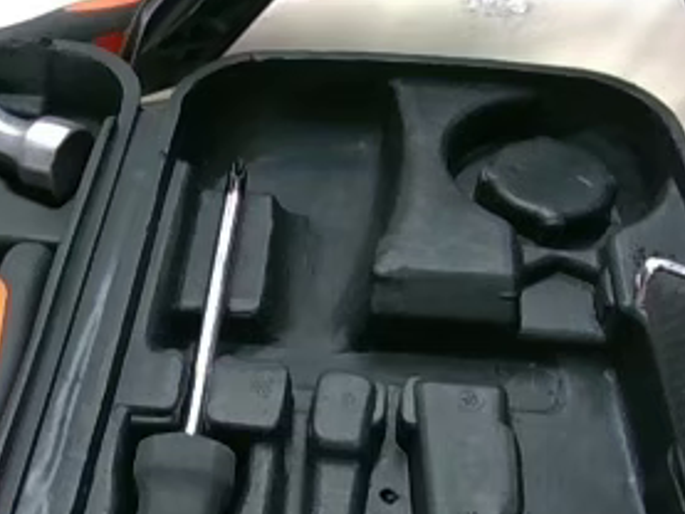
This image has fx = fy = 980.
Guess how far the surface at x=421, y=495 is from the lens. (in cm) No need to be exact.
20 centimetres
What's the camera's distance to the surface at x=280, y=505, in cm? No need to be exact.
20 centimetres
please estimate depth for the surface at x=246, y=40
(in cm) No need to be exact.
37 centimetres
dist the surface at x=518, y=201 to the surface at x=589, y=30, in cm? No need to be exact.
15 centimetres
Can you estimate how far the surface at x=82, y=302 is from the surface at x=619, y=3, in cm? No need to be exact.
27 centimetres
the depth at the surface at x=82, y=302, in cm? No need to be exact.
22 centimetres
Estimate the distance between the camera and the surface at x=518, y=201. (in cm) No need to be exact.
27 centimetres
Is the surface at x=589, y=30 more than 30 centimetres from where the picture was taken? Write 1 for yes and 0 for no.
1
